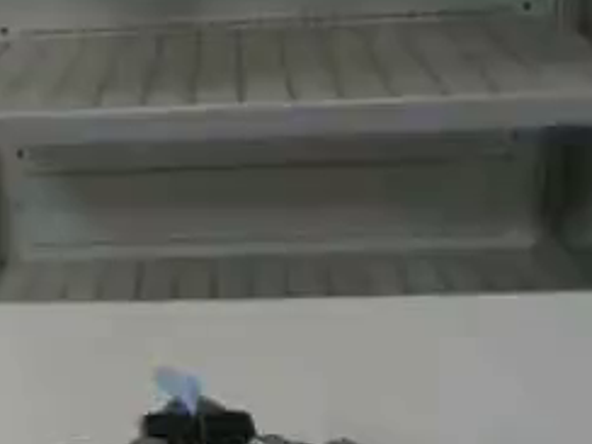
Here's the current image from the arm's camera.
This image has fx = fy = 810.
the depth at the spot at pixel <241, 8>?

roughly 48.6 inches

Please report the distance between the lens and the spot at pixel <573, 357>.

roughly 14.6 inches

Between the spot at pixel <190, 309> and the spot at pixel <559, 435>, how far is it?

roughly 7.0 inches

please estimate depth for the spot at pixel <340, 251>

roughly 53.9 inches

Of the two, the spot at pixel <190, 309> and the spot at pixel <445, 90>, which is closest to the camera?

the spot at pixel <190, 309>

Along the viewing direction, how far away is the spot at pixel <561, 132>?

roughly 50.9 inches

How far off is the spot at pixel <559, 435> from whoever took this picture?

roughly 12.7 inches

